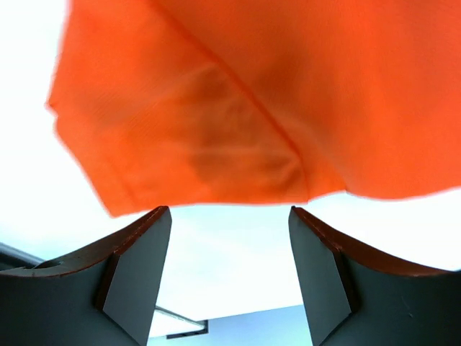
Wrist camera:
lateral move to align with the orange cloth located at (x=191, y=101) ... 1.9 cm left
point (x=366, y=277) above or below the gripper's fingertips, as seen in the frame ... below
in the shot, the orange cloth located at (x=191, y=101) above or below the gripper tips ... above
